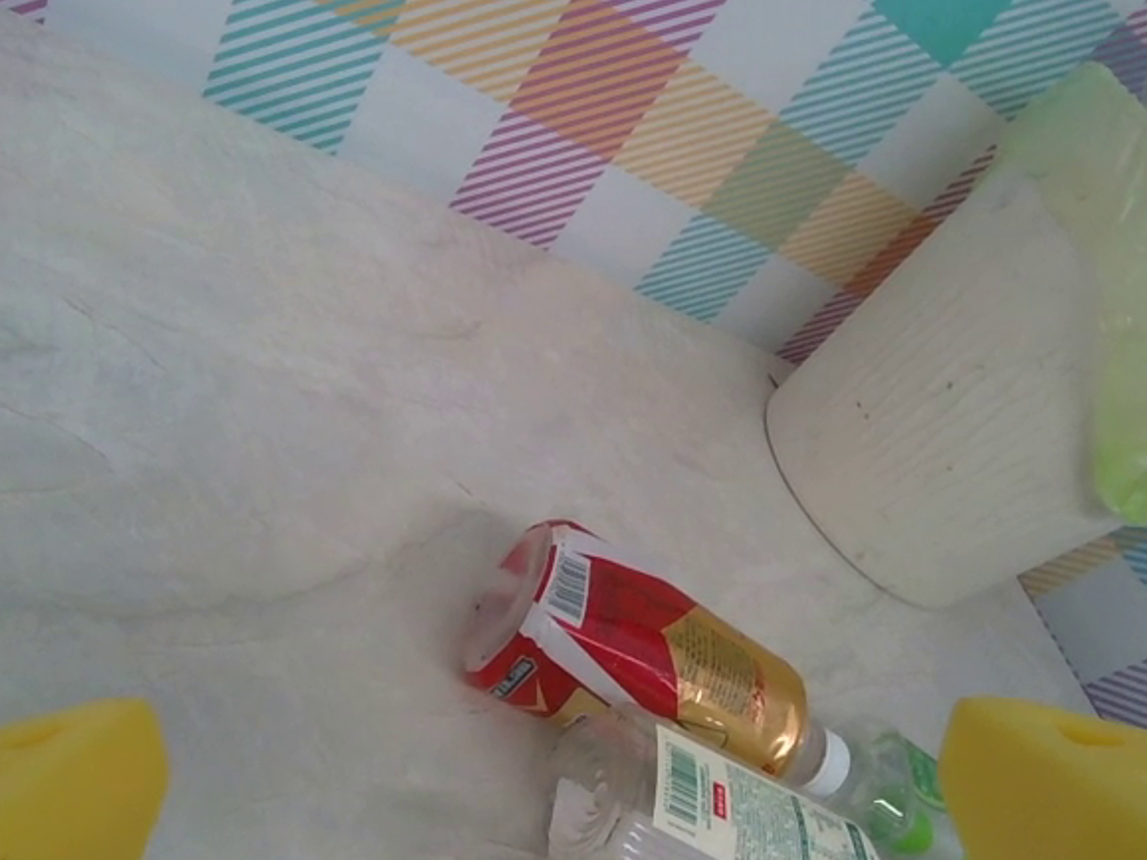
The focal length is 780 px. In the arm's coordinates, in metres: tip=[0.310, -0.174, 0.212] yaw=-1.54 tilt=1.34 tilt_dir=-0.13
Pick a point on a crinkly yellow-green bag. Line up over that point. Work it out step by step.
Crinkly yellow-green bag: pixel (1112, 325)
Where the gripper would land: below the image
Offset right in the image ~ 0.328 m
Offset up in the image ~ 0.302 m
Image right, in the arm's axes = (cos(yaw), sin(yaw)) = (cos(-1.54), sin(-1.54)) = (0.031, -1.000)
Image up, in the arm's axes = (-sin(yaw), cos(yaw)) = (1.000, 0.031)
Move = offset right * image right + offset up * image up = 0.328 * (0.031, -1.000) + 0.302 * (1.000, 0.031) = (0.312, -0.319) m
Goal = tip + move = (0.310, -0.174) + (0.312, -0.319) = (0.622, -0.493) m
Length of the move = sqrt(0.312**2 + (-0.319)**2) = 0.446 m
Already lined up (within 0.02 m)? 0.446 >= 0.02, so no
